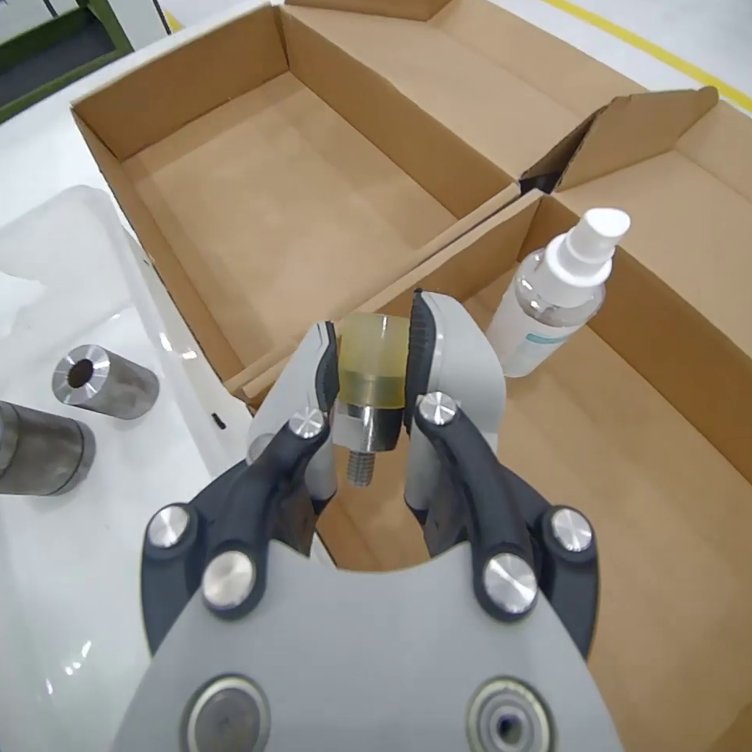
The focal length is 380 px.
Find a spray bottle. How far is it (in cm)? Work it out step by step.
Position in the image: (555, 303)
Opposite edges: (528, 254), (589, 319)
Size in pixels = √((589 − 528)² + (319 − 254)²) = 89 px
Physical size ≈ 4.0 cm
Depth = focal length × physical size / size in pixels = 380 × 4.0 / 89 = 17.1 cm
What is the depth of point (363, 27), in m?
0.355
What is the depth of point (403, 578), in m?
0.058
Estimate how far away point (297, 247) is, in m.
0.306
